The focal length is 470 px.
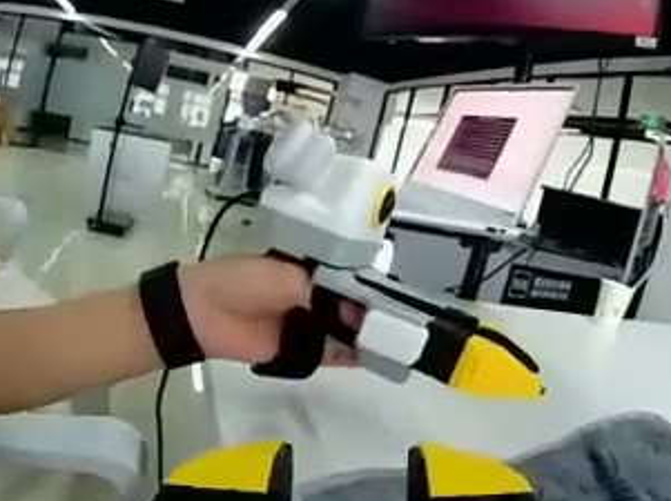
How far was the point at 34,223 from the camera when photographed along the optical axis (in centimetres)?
286.3

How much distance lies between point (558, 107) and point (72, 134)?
6.034 meters

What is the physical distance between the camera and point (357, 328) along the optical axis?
0.822 ft

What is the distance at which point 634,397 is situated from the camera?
1.450ft

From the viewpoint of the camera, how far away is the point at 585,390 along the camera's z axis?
44.1cm

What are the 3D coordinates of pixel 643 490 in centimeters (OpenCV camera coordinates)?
(18.7, 15.0, 21.5)

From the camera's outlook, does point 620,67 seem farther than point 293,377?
Yes

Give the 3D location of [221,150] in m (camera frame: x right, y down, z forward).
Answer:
(-1.311, -1.149, 5.230)

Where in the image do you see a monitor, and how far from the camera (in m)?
[491,154], 0.730 m

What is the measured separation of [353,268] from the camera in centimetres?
28.5

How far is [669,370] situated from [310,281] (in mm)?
638

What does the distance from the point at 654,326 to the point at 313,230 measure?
102.2 cm

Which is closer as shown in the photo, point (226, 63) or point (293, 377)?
point (293, 377)

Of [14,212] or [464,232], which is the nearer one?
[464,232]

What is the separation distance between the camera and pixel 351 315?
0.823 feet

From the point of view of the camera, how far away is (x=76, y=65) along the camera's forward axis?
508.2cm

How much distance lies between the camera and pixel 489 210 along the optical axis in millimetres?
683

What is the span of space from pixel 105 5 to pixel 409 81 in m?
4.040
